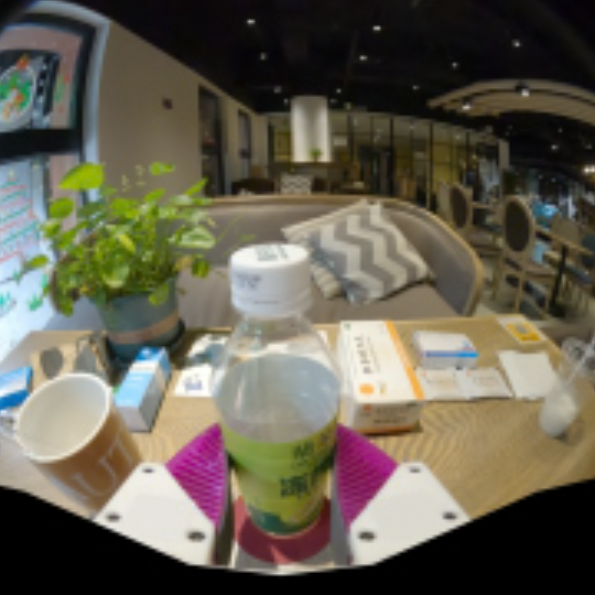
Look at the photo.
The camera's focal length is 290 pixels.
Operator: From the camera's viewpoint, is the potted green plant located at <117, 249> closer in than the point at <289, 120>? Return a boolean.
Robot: True
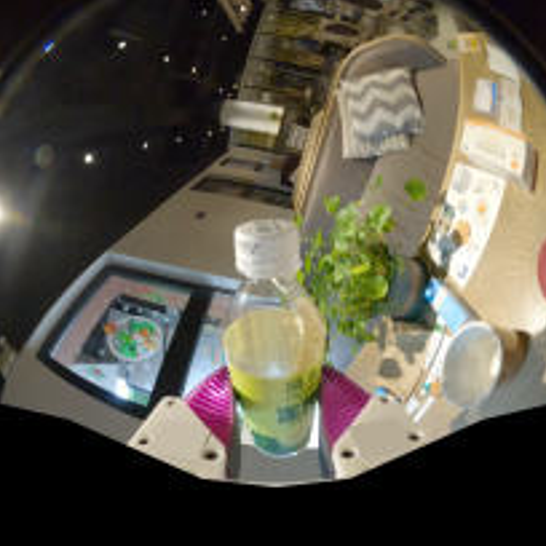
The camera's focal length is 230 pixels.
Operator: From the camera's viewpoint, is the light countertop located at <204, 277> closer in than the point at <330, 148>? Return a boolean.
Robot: False
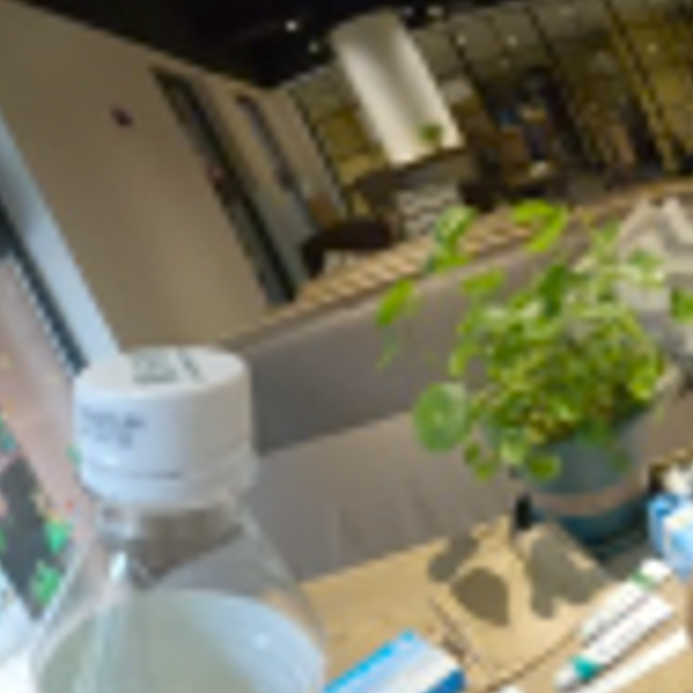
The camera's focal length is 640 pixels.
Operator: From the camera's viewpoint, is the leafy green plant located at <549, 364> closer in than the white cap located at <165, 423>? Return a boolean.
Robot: False
